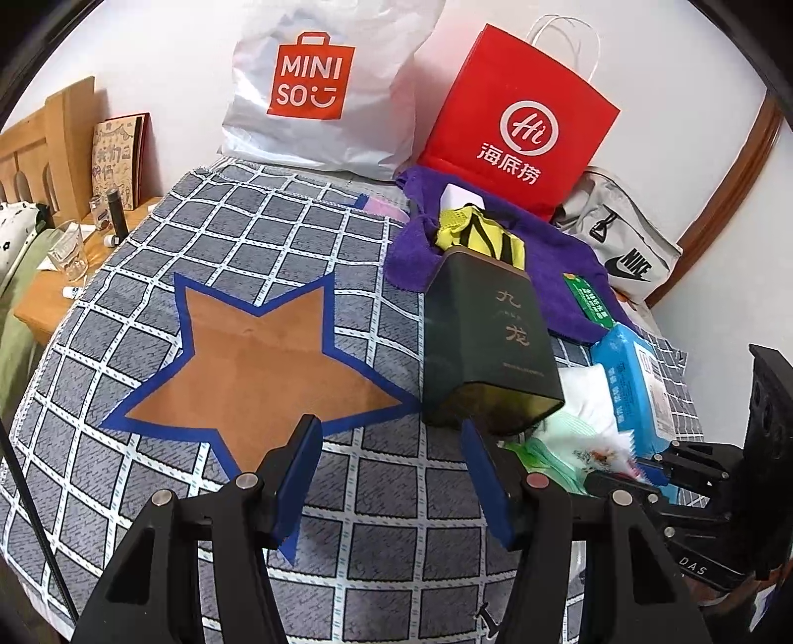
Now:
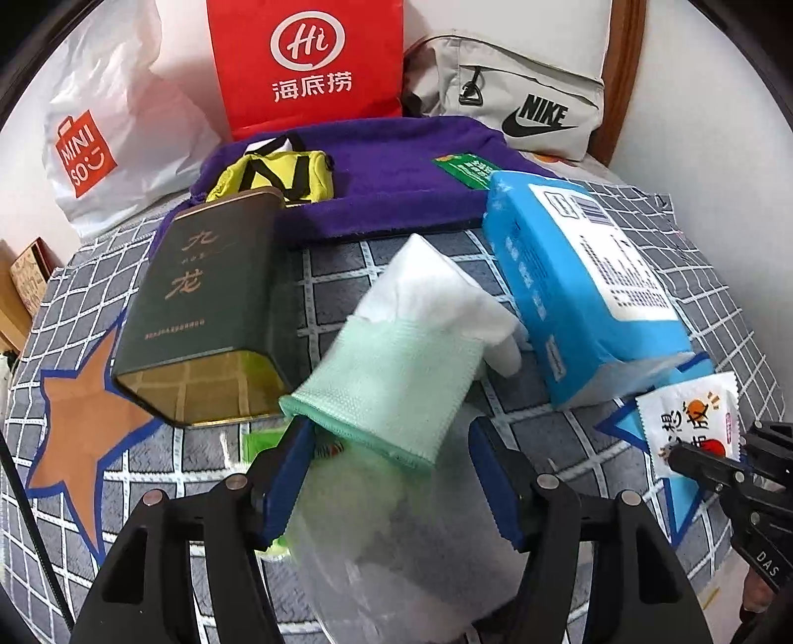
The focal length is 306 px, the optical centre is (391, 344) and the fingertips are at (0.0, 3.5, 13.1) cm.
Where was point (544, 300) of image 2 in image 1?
[625, 414]
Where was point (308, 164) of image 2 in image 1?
[510, 245]
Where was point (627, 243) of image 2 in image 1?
[665, 394]
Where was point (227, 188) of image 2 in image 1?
[459, 231]
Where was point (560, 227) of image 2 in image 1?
[644, 378]
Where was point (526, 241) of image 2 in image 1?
[625, 377]
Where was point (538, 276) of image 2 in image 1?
[626, 399]
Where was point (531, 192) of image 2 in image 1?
[634, 348]
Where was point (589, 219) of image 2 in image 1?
[653, 375]
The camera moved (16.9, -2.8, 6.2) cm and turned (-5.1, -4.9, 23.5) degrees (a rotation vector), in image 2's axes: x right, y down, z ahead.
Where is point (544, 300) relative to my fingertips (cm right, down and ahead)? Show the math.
Same point in image 1: (625, 414)
Lens distortion: too large to triangulate
Depth ≈ 14.8 cm
Right of the camera ≈ 8.2 cm
Down from the camera ≈ -2.3 cm
Offset = (right, down, depth) - fingertips = (8.2, -2.3, 14.8) - (0.0, 3.5, 13.1) = (8.2, -5.8, 1.7) cm
Would the fingertips close on that exact spot? no
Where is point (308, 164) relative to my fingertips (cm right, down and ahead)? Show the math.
Same point in image 1: (510, 245)
Lens distortion: too large to triangulate
Depth ≈ 22.4 cm
Right of the camera ≈ -7.3 cm
Down from the camera ≈ -15.6 cm
Offset = (right, down, depth) - fingertips = (-7.3, -15.6, 22.4) - (0.0, 3.5, 13.1) = (-7.3, -19.1, 9.3) cm
Would the fingertips close on that exact spot? no
